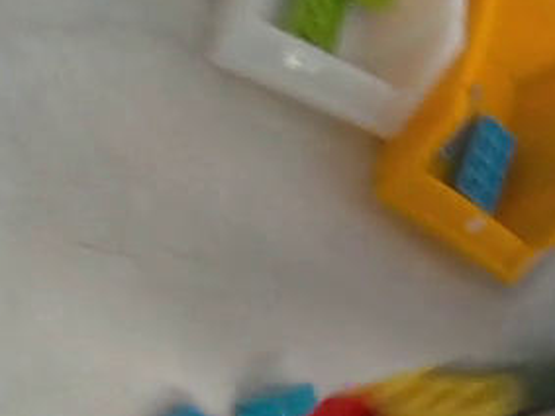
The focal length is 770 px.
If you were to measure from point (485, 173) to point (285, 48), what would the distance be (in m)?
0.17

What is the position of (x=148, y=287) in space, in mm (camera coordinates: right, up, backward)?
(-62, -39, -378)

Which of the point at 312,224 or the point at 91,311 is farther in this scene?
the point at 312,224

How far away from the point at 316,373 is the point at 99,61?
196 millimetres

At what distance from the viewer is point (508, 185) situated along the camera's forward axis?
0.52 meters

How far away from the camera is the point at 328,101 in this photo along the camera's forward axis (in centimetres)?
42.3

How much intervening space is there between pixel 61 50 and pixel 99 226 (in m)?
0.09

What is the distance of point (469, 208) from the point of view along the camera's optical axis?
0.45m

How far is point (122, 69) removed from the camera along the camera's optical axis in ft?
1.30

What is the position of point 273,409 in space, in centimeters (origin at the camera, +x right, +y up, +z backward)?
(-0.2, -9.9, -37.2)

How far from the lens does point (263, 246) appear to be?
1.372 ft

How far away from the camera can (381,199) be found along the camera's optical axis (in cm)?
47.1

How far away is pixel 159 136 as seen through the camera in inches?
15.75

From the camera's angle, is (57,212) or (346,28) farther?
(346,28)

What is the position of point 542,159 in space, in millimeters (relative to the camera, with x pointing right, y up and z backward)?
(174, 32, -501)

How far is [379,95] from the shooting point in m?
0.43

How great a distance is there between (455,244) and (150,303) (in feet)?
0.62

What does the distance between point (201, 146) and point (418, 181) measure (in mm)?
121

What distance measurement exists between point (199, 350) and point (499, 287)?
0.752ft

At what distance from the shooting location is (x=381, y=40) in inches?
18.55

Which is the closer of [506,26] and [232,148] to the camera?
[232,148]

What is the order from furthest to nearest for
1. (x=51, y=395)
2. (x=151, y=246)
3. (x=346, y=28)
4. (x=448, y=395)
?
(x=346, y=28) → (x=151, y=246) → (x=51, y=395) → (x=448, y=395)

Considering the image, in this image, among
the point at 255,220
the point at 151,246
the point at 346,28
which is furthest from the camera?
the point at 346,28
